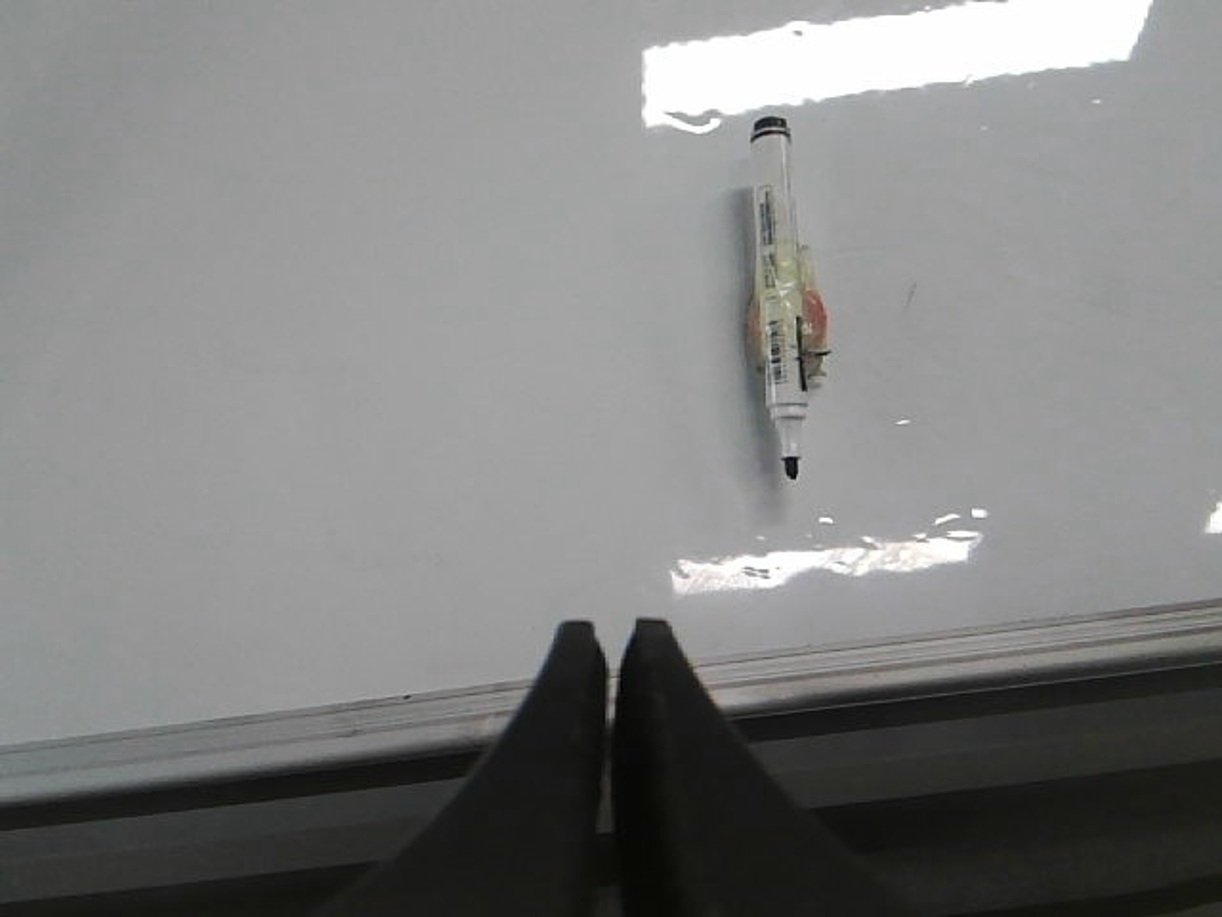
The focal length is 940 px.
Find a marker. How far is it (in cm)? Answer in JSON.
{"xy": [778, 253], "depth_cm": 34.4}
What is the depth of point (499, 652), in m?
0.333
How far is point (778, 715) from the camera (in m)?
0.329
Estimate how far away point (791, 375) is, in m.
0.335
